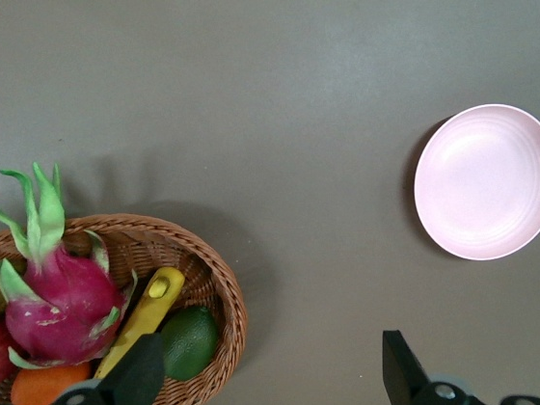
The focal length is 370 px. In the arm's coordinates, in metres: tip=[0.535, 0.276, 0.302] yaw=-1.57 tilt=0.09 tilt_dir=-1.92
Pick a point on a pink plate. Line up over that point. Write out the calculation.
Pink plate: at (489, 167)
Where the gripper would land: (265, 215)
Offset right in the picture ≈ 0.289 m
Offset up in the picture ≈ 0.056 m
Picture right, in the arm's axes = (cos(yaw), sin(yaw)) = (cos(-1.57), sin(-1.57)) = (0.001, -1.000)
Picture up, in the arm's axes = (-sin(yaw), cos(yaw)) = (1.000, 0.001)
Move = offset right × picture right + offset up × picture up = 0.289 × (0.001, -1.000) + 0.056 × (1.000, 0.001) = (0.056, -0.289) m
Goal = tip + move = (0.535, 0.276) + (0.056, -0.289) = (0.591, -0.013) m
Distance to move = √(0.056² + (-0.289)²) = 0.294 m
Lined up before the move (within 0.02 m)? 0.294 ≥ 0.02, so no
